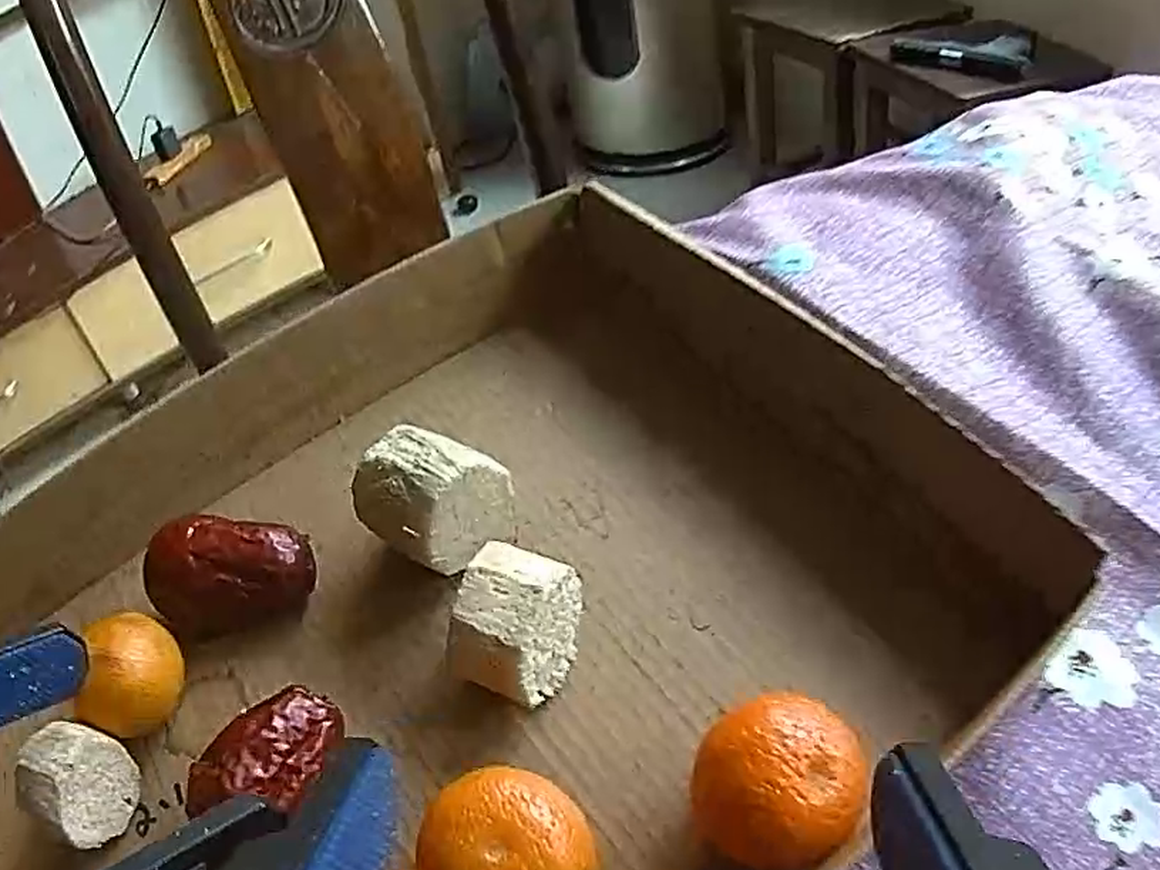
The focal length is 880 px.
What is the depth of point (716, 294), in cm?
24.7
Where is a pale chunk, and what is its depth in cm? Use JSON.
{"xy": [77, 778], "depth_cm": 17.2}
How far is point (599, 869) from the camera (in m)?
0.181
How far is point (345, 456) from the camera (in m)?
0.260
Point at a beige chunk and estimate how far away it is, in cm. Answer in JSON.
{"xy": [426, 496], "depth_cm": 20.1}
